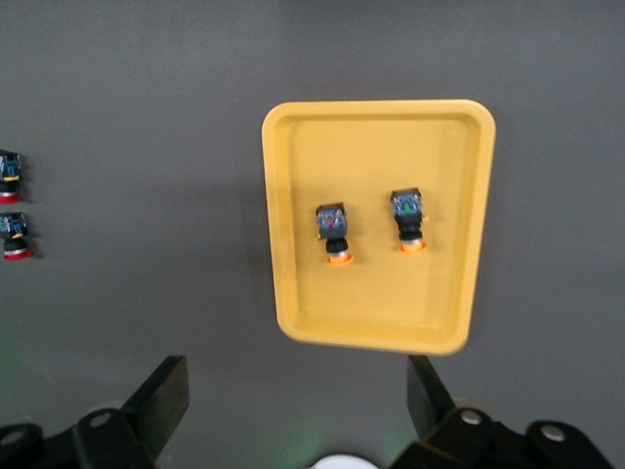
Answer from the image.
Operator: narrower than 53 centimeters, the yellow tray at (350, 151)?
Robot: Yes.
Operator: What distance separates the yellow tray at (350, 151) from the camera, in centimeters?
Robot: 47.3
